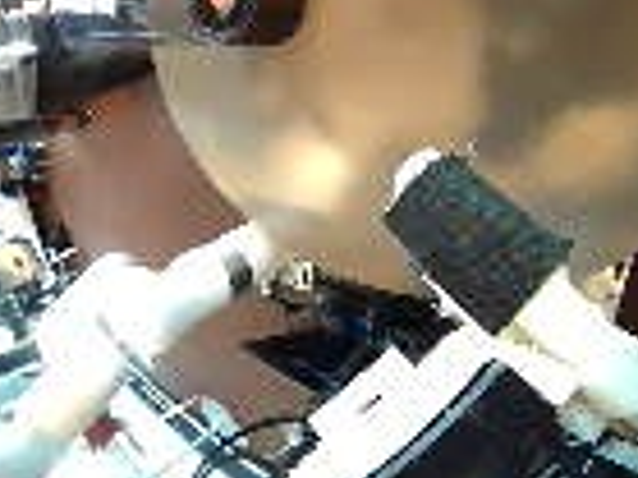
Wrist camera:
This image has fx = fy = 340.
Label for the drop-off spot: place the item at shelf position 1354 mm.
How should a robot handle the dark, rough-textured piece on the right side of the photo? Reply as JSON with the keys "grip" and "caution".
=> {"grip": "close slowly on its two opposite sides with light force", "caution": "check first whether it is attached to the pale part beside it, and avoid pulling hard"}
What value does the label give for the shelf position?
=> The label gives the shelf position as 1354 mm.
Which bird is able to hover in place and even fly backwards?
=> The hummingbird.
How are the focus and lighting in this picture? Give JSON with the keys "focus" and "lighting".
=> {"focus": "blurry, with little fine detail", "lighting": "bright, with washed-out white areas"}
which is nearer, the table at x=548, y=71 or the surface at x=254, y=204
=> The table at x=548, y=71
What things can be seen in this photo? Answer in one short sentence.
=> There is a shiny tan rounded surface, a white tube-like part, a dark textured block, some white and black parts, and a reddish-brown floor-like area.
